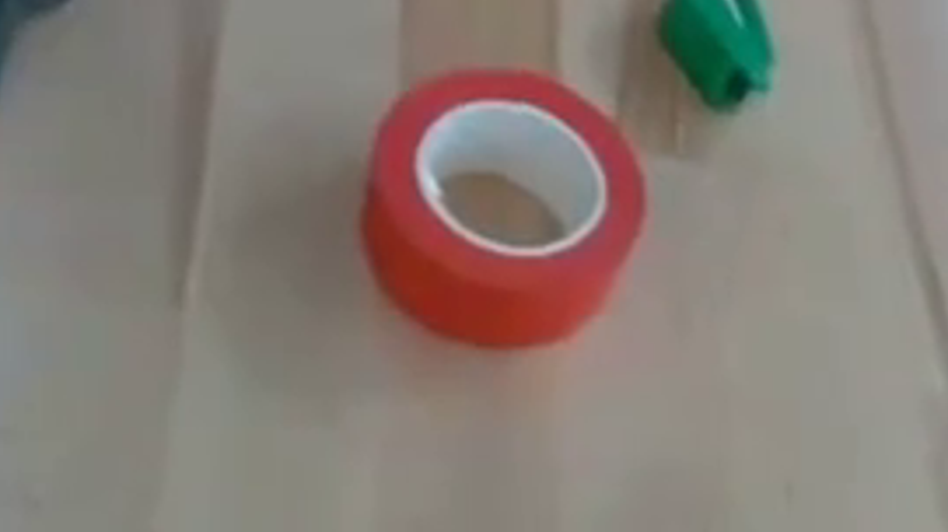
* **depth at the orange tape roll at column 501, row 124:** 26.2 cm
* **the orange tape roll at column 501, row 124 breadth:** 6.0 cm
